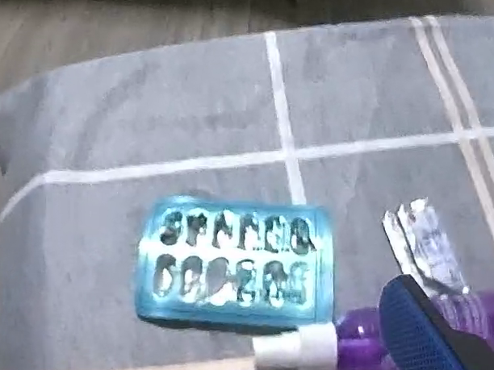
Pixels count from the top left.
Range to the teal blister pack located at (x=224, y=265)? About 23.9 centimeters from the camera.
